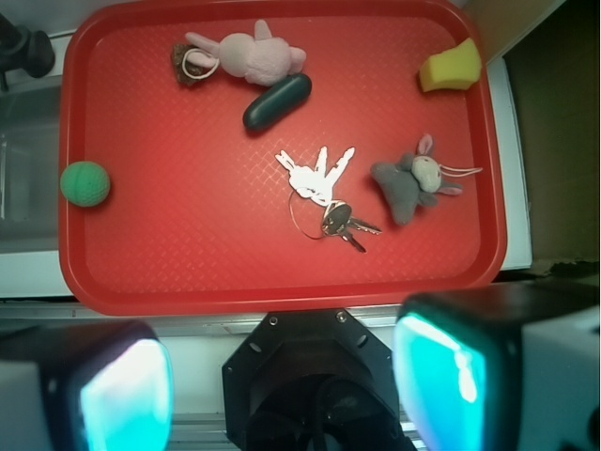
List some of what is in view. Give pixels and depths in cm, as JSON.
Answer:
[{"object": "ball", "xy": [85, 183], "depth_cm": 25.1}, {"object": "red tray", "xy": [235, 282], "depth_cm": 28.6}]

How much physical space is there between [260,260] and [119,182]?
0.503 feet

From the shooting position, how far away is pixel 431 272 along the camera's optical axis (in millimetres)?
290

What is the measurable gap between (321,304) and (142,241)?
0.175 metres

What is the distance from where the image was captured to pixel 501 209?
0.278m

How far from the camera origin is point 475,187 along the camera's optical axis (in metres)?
0.294

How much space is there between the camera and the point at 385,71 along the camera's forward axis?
0.986 feet

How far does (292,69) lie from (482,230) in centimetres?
23.5

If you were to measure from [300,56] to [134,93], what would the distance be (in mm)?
164

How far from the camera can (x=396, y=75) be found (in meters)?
0.301

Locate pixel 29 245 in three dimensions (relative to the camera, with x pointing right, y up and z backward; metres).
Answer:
(-0.257, -0.016, -0.293)

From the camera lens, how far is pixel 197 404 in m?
0.284

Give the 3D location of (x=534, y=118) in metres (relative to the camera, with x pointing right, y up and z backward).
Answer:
(0.249, 0.111, -0.287)

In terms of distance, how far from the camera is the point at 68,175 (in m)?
0.248

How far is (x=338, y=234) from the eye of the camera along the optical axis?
0.286 m
